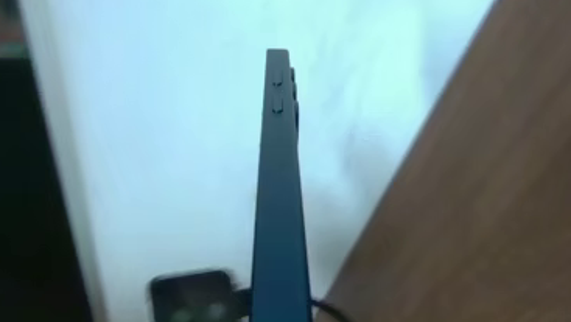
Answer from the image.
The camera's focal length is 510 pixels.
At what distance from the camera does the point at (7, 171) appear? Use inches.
47.2 inches from the camera.
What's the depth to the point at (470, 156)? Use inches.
The depth is 19.1 inches.
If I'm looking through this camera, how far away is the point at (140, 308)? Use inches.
About 31.4 inches.
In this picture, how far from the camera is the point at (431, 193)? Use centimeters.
About 55.1 centimeters from the camera.
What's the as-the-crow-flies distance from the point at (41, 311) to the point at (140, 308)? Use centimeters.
It's about 45.7 centimeters.
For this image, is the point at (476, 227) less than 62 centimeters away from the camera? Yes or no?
yes
